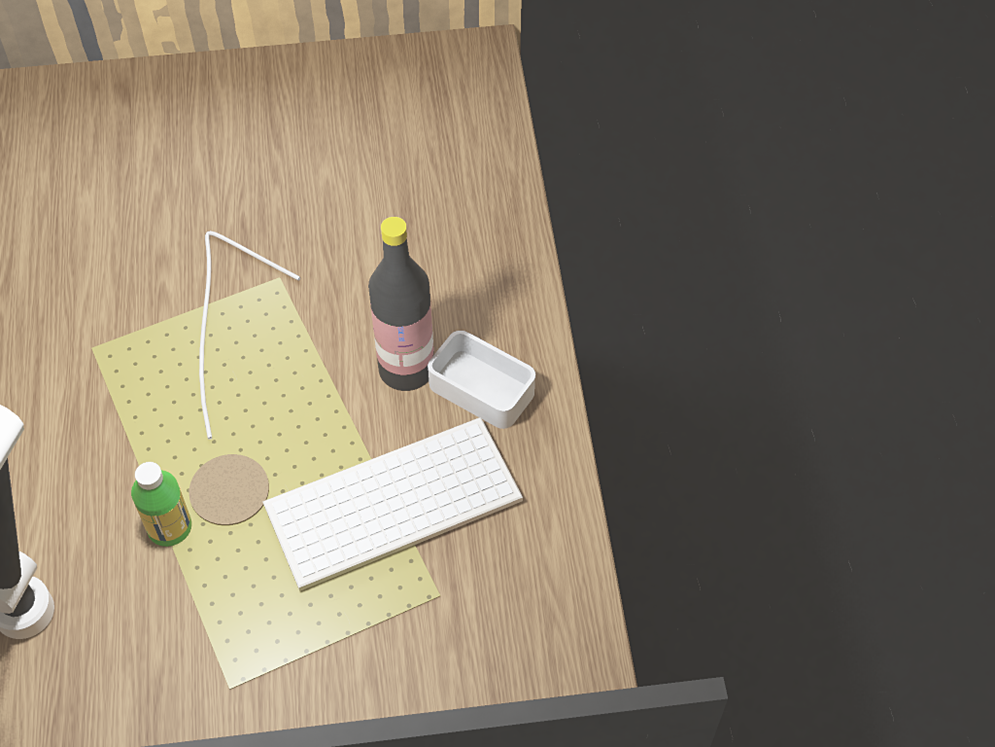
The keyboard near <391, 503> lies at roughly 6.1 ft from the camera.
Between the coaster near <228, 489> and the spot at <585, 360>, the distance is 4.4 ft.
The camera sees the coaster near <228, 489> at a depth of 6.1 ft.
